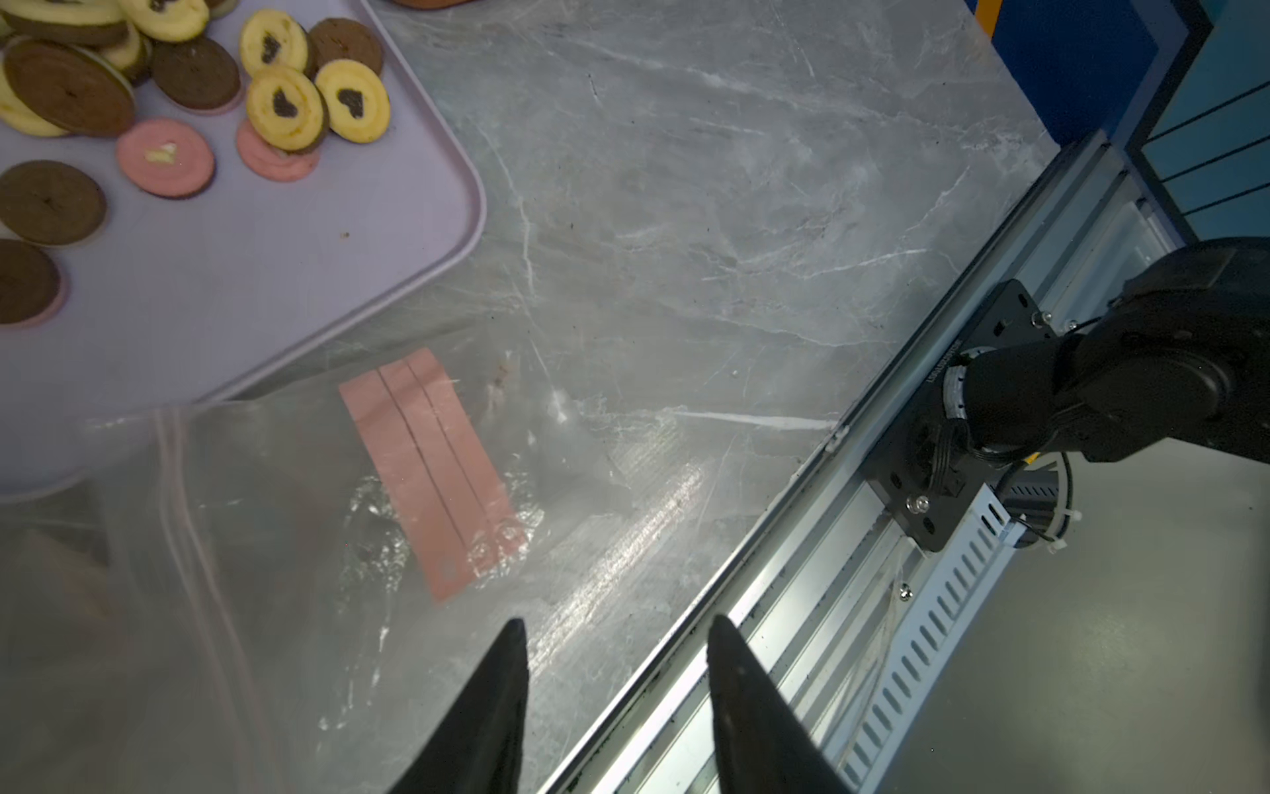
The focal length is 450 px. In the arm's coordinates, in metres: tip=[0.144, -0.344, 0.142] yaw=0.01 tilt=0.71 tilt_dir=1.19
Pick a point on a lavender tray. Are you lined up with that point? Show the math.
Lavender tray: pixel (275, 275)
Spot straight below the gripper: (539, 550)
Error right in the picture ≈ -0.118 m
Error up in the picture ≈ 0.113 m
Picture right, in the arm's axes = (cos(yaw), sin(yaw)) = (cos(0.01), sin(0.01)) = (1.000, 0.010)
Picture up, in the arm's axes = (-sin(yaw), cos(yaw)) = (-0.010, 1.000)
Move = error right × picture right + error up × picture up = -0.118 × (1.000, 0.010) + 0.113 × (-0.010, 1.000) = (-0.119, 0.112) m
New position = tip + move = (0.144, -0.344) + (-0.119, 0.112) = (0.025, -0.232) m
Length of the move = √((-0.119)² + 0.112²) = 0.163 m
Lined up (within 0.02 m)? 0.163 ≥ 0.02, so no
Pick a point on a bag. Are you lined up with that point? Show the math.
Bag: pixel (296, 550)
Spot straight below the gripper: (539, 550)
Error right in the picture ≈ -0.100 m
Error up in the picture ≈ 0.004 m
Picture right, in the arm's axes = (cos(yaw), sin(yaw)) = (cos(0.01), sin(0.01)) = (1.000, 0.010)
Picture up, in the arm's axes = (-sin(yaw), cos(yaw)) = (-0.010, 1.000)
Move = error right × picture right + error up × picture up = -0.100 × (1.000, 0.010) + 0.004 × (-0.010, 1.000) = (-0.100, 0.003) m
New position = tip + move = (0.144, -0.344) + (-0.100, 0.003) = (0.044, -0.341) m
Length of the move = √((-0.100)² + 0.003²) = 0.100 m
Lined up (within 0.02 m)? 0.100 ≥ 0.02, so no
